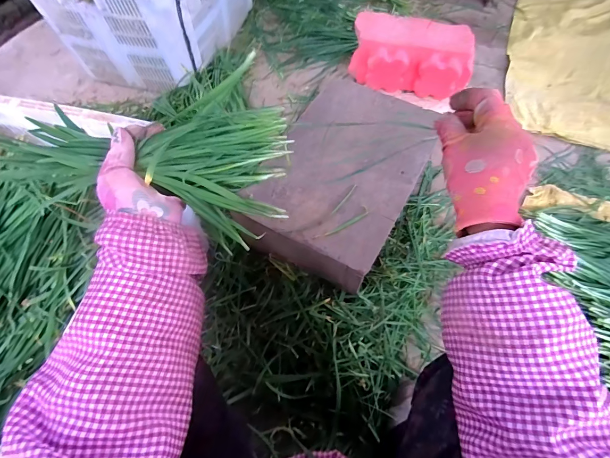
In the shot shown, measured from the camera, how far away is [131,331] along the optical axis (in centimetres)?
26.9

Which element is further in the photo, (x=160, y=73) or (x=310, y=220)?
(x=160, y=73)

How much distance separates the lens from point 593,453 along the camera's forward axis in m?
0.210

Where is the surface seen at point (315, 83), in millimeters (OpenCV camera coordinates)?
(37, -498, 1056)

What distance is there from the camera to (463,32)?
858 millimetres

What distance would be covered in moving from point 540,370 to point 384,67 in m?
0.840

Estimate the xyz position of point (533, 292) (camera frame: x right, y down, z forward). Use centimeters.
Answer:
(17.4, 4.8, 23.6)

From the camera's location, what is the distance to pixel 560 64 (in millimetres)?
1081

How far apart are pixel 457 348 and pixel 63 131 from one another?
0.437 meters

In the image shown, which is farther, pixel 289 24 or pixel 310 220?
pixel 289 24

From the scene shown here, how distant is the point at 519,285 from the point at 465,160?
0.112 metres

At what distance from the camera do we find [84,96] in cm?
104.6

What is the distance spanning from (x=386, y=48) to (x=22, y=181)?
884mm

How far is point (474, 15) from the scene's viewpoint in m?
1.222

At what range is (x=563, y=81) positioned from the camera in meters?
1.040

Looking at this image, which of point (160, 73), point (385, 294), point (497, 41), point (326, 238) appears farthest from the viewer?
point (497, 41)

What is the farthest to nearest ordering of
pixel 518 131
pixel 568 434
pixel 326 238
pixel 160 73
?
pixel 160 73
pixel 326 238
pixel 518 131
pixel 568 434

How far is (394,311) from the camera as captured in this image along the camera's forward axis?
642 mm

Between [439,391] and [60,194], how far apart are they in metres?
0.633

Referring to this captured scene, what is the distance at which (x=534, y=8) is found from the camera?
1.184m

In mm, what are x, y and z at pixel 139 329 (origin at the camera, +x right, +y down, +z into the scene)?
(-142, 86, 272)

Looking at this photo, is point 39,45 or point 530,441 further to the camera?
point 39,45

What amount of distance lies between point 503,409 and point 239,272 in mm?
567
